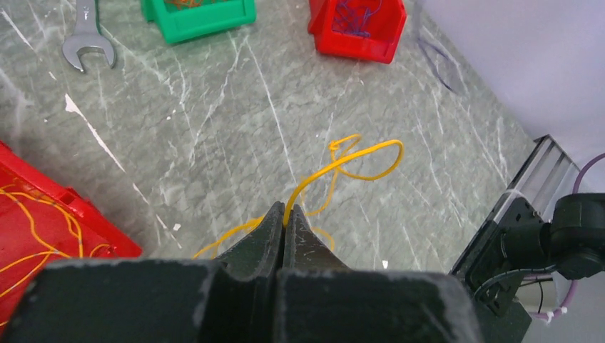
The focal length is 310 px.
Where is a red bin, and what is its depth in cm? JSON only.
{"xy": [356, 26], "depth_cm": 49.2}
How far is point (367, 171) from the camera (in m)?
0.413
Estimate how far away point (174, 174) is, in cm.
32.2
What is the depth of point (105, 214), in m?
0.288
